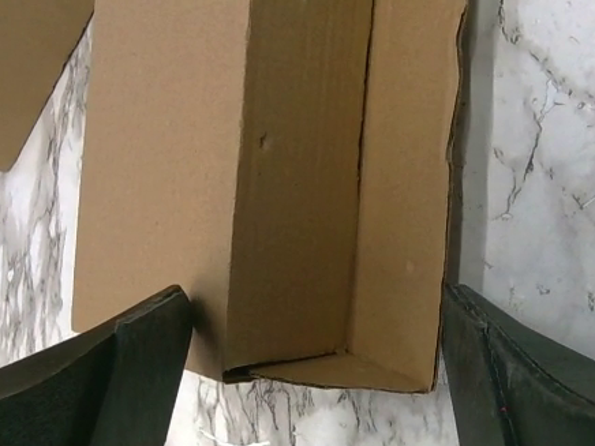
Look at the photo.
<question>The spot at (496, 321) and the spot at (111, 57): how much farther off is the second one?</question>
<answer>86 mm</answer>
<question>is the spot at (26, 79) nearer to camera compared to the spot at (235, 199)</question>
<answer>No</answer>
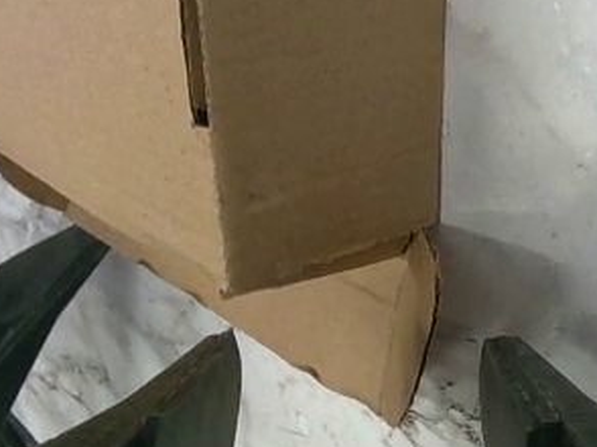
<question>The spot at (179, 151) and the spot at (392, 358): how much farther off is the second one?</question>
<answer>50 mm</answer>
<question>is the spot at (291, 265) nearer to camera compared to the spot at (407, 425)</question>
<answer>Yes</answer>
